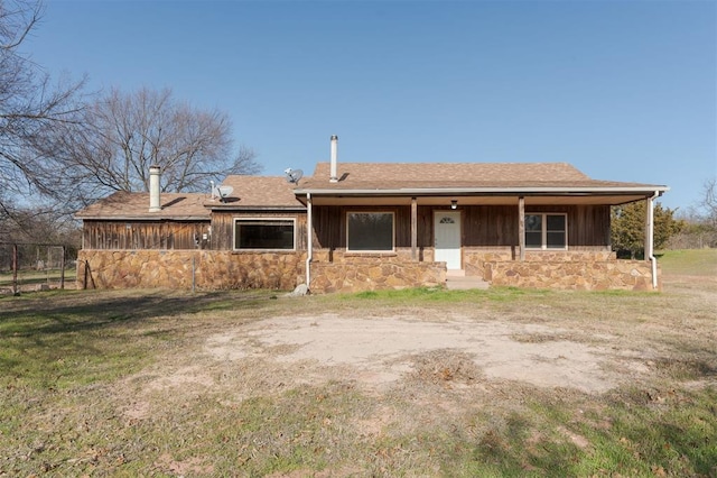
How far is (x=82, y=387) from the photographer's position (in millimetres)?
4152

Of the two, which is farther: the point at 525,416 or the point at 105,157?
the point at 105,157

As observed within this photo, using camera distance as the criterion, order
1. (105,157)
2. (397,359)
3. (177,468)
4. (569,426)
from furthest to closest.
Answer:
(105,157)
(397,359)
(569,426)
(177,468)

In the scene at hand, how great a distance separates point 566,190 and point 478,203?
294 cm

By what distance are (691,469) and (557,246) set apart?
13.3 metres

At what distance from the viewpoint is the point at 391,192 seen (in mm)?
12406

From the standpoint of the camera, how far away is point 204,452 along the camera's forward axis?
289 centimetres

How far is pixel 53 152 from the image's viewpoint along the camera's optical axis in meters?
10.8

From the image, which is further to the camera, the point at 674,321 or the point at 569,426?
the point at 674,321

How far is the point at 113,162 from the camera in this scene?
2778cm

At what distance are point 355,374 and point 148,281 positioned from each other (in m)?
12.9

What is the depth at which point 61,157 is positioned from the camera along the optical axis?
443 inches

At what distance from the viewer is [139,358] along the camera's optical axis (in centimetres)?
517

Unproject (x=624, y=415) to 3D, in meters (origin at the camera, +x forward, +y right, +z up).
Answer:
(3.40, 2.14, -1.42)

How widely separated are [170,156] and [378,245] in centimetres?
2125

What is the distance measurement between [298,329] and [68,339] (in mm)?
3352

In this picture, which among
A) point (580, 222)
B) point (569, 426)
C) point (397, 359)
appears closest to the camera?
point (569, 426)

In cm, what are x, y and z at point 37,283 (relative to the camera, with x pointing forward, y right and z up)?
(1666, -1265, -174)

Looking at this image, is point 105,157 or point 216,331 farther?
point 105,157

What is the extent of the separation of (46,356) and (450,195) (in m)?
10.4

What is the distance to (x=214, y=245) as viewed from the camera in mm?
14953

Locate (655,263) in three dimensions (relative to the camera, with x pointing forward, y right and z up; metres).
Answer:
(11.74, 8.27, -0.67)

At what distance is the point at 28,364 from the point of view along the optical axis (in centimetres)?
491
